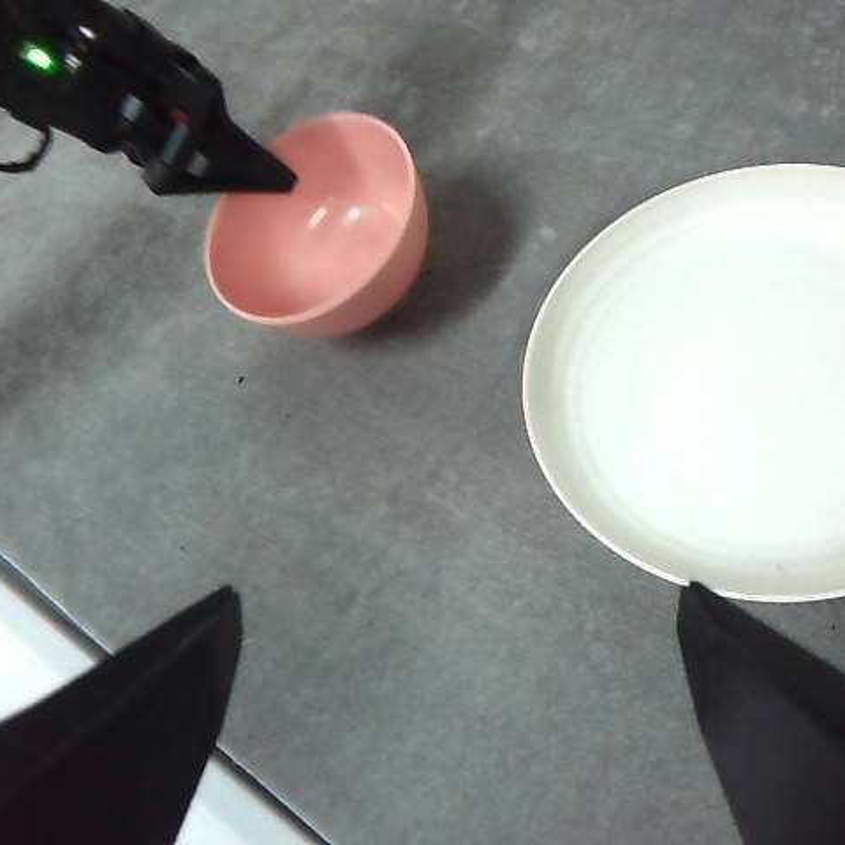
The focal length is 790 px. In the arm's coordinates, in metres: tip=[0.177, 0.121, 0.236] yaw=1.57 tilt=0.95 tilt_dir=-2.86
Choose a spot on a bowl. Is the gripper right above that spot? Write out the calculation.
Bowl: at (317, 259)
Going straight down, the gripper lands at: (665, 770)
Error right in the picture ≈ -0.157 m
Error up in the picture ≈ 0.269 m
Picture right, in the arm's axes = (cos(yaw), sin(yaw)) = (cos(1.57), sin(1.57)) = (0.001, 1.000)
Picture up, in the arm's axes = (-sin(yaw), cos(yaw)) = (-1.000, 0.001)
Move = error right × picture right + error up × picture up = -0.157 × (0.001, 1.000) + 0.269 × (-1.000, 0.001) = (-0.269, -0.157) m
New position = tip + move = (0.177, 0.121) + (-0.269, -0.157) = (-0.092, -0.036) m
Distance to move = √((-0.269)² + (-0.157)²) = 0.311 m
Lined up (within 0.02 m)? 0.311 ≥ 0.02, so no
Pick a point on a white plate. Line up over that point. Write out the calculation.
White plate: at (768, 361)
Going straight down, the gripper lands at: (665, 770)
Error right in the picture ≈ 0.066 m
Error up in the picture ≈ 0.161 m
Picture right, in the arm's axes = (cos(yaw), sin(yaw)) = (cos(1.57), sin(1.57)) = (0.001, 1.000)
Picture up, in the arm's axes = (-sin(yaw), cos(yaw)) = (-1.000, 0.001)
Move = error right × picture right + error up × picture up = 0.066 × (0.001, 1.000) + 0.161 × (-1.000, 0.001) = (-0.161, 0.066) m
New position = tip + move = (0.177, 0.121) + (-0.161, 0.066) = (0.016, 0.187) m
Distance to move = √((-0.161)² + 0.066²) = 0.174 m
Lined up to begin with (within 0.02 m)? 0.174 ≥ 0.02, so no
